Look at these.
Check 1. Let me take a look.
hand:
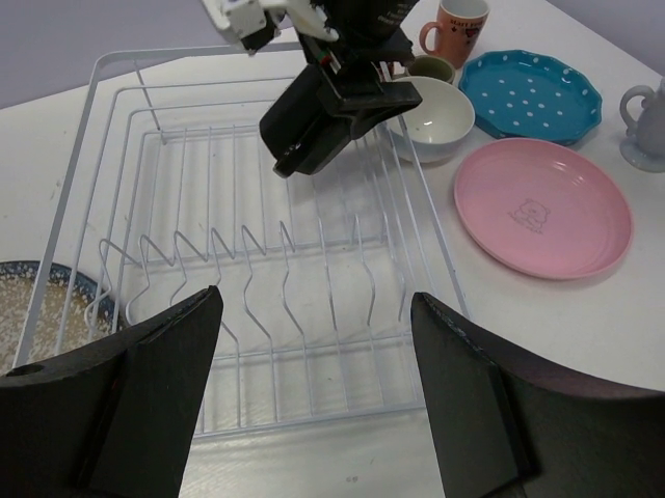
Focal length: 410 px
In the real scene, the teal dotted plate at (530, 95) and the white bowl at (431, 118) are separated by 0.17m, point to point.
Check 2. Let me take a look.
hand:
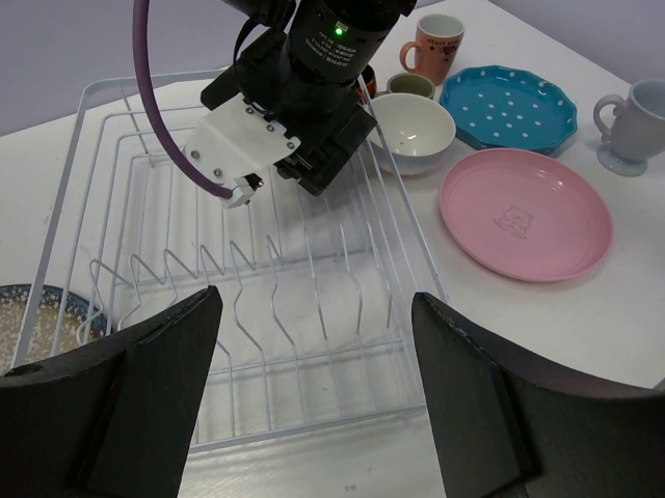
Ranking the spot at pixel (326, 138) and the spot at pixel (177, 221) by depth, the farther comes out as the spot at pixel (177, 221).
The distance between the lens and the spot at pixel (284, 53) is 0.28m.
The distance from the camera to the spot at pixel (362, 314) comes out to 0.42m.
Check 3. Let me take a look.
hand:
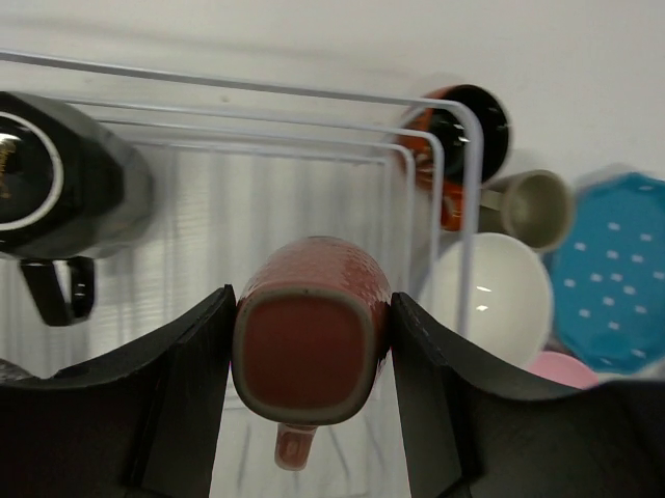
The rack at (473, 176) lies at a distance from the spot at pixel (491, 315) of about 0.16m.
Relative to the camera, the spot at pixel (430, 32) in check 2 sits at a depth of 0.60m.
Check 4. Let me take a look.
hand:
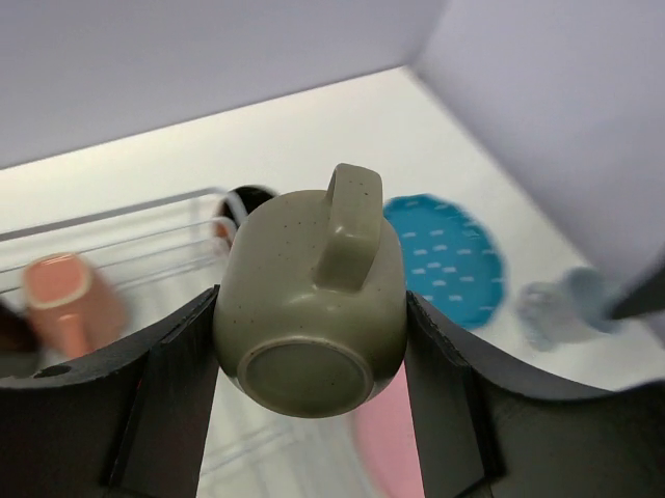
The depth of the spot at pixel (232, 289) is 0.11m.
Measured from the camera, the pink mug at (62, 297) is 0.29m away.
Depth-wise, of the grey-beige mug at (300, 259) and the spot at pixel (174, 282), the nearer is the grey-beige mug at (300, 259).
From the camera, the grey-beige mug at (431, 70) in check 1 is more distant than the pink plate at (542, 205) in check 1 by 0.08m.
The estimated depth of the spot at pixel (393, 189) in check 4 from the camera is 0.58m.
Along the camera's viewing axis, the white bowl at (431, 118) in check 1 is 0.53m out.
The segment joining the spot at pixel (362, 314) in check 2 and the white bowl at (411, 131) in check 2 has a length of 0.27m.
